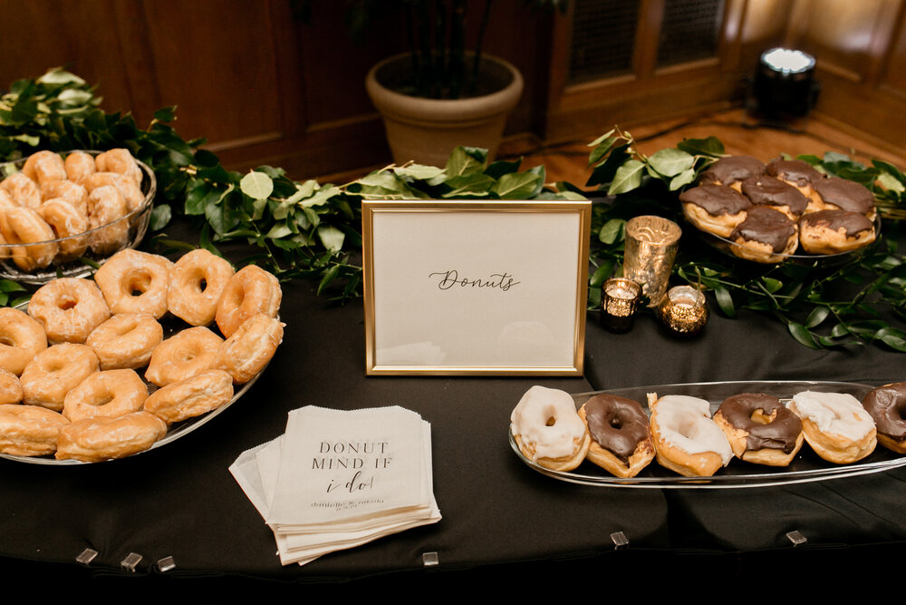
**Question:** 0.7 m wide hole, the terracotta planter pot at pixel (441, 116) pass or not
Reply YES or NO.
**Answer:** YES

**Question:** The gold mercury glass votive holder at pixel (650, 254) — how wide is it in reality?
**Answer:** It's about 0.06 m across.

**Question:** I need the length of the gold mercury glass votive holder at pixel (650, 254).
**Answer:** Probably 0.11 m.

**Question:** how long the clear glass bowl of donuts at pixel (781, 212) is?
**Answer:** 0.24 m or so.

